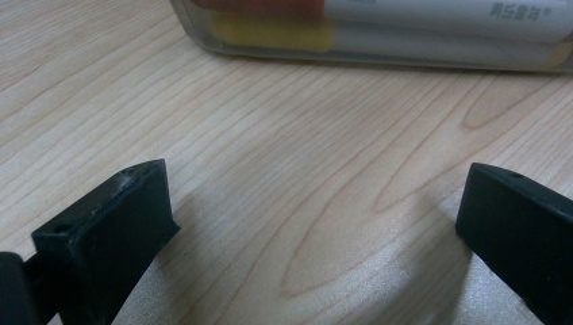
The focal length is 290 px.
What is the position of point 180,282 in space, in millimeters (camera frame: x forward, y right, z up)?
(90, -33, -37)

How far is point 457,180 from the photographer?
0.343 feet

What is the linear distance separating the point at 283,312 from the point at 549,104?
13.2cm

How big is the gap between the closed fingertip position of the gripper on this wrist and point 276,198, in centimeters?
1.9

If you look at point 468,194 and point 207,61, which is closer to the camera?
point 468,194

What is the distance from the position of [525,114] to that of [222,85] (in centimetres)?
12.3

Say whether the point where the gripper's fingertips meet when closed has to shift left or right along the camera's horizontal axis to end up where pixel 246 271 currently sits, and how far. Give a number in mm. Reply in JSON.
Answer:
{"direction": "left", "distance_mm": 22}

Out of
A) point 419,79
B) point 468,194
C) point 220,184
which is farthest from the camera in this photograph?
point 419,79

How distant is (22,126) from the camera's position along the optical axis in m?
0.11

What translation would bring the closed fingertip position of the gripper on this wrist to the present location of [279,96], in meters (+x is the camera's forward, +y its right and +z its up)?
(0.005, -0.013, 0.034)

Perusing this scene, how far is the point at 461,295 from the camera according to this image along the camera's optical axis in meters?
0.09

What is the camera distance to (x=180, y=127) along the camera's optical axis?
112 millimetres

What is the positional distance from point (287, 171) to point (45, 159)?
0.09 m

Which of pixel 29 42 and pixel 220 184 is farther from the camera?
pixel 29 42

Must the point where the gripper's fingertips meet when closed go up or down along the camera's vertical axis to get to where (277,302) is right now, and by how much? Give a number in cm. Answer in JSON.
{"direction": "down", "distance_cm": 3.4}

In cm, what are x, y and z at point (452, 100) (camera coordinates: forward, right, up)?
(11.9, 6.8, 2.5)

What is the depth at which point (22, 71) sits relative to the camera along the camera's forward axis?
122mm

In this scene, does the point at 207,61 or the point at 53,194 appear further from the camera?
the point at 207,61

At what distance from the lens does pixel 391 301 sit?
0.289ft

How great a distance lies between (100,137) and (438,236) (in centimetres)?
12.6

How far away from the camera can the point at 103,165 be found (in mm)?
105

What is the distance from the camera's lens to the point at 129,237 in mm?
67

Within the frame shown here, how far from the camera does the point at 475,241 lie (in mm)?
80

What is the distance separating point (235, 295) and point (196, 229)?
2.5 cm

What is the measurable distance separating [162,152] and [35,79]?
0.221 feet

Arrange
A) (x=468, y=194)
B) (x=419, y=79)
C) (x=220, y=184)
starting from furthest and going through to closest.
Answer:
(x=419, y=79)
(x=220, y=184)
(x=468, y=194)

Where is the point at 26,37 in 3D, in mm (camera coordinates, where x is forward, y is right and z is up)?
(131, -117, 56)
